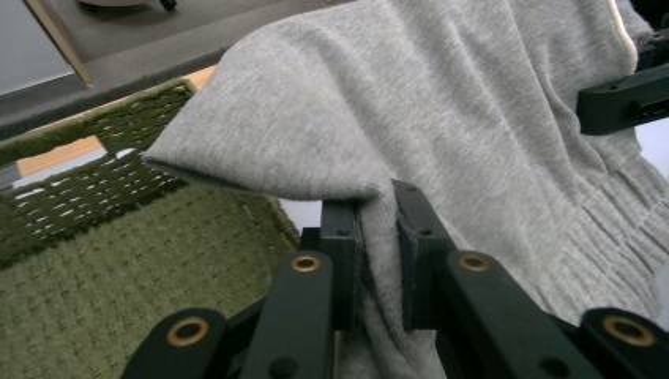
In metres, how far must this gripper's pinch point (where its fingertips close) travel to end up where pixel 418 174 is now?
0.03

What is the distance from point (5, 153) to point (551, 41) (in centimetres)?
36.2

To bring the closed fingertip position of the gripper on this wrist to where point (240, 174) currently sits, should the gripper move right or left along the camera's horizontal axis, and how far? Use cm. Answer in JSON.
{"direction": "left", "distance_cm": 3.3}

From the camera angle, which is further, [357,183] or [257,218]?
[257,218]

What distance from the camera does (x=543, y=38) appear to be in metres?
0.16

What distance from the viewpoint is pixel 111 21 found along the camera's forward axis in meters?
1.56

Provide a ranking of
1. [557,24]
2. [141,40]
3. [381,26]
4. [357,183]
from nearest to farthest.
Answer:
[357,183] → [381,26] → [557,24] → [141,40]

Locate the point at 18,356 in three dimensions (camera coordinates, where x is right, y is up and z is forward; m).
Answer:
(-0.248, -0.130, 0.268)

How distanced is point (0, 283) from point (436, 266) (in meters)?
0.39

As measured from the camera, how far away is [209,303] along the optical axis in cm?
29.8

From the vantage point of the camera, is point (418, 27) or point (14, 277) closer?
point (418, 27)

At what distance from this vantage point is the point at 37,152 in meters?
0.26

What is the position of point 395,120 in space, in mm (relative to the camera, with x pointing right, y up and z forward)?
(21, 24, 121)

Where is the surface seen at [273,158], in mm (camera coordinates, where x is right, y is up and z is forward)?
(-15, 8, 86)

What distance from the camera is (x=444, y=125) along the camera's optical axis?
0.13 metres

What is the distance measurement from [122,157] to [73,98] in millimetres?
1285

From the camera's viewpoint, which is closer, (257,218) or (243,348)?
(243,348)

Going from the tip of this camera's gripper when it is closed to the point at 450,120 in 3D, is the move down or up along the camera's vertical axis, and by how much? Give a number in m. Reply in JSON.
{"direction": "up", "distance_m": 0.035}

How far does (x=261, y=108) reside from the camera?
0.294 feet

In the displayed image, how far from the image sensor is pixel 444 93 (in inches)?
5.43

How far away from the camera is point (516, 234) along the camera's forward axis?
13.4 cm

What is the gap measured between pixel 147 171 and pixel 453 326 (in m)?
0.34

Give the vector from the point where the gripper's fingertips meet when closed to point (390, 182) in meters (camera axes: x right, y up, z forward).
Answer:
(0.006, 0.010, -0.018)

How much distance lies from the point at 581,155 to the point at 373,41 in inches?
4.99

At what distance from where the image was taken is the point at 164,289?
303mm

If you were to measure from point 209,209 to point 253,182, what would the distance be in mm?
287

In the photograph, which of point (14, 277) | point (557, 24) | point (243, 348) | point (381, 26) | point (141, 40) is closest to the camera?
point (243, 348)
